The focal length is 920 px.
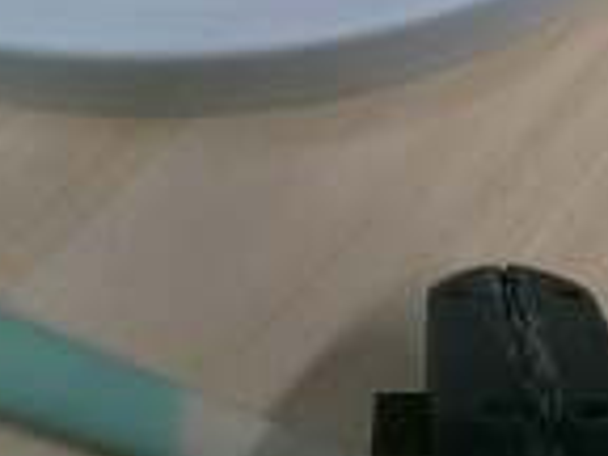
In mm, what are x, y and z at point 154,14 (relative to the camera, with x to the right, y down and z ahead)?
(-18, -27, 122)

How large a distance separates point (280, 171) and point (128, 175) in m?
0.02

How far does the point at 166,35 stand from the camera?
0.12 metres

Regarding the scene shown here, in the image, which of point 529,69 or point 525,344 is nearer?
point 525,344

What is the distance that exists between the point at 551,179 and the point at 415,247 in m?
0.02

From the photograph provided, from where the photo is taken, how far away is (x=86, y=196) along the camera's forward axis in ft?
0.40

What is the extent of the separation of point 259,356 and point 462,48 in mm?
52

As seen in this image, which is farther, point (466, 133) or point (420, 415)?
point (466, 133)

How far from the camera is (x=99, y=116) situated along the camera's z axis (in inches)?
5.01

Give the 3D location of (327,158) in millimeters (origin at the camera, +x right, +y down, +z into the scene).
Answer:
(4, -9, 126)

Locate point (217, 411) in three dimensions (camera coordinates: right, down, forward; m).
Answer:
(-0.010, 0.022, 0.110)

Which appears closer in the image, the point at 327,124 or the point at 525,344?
the point at 525,344

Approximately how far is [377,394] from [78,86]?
0.06 metres

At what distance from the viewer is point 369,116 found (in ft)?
0.42

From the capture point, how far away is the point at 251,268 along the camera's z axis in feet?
0.39

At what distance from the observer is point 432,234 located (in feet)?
0.40

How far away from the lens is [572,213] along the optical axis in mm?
123

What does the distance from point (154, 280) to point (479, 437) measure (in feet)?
0.18

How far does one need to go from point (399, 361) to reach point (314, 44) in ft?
0.14

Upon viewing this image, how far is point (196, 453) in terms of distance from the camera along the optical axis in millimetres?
108

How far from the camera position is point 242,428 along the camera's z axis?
11.0 cm
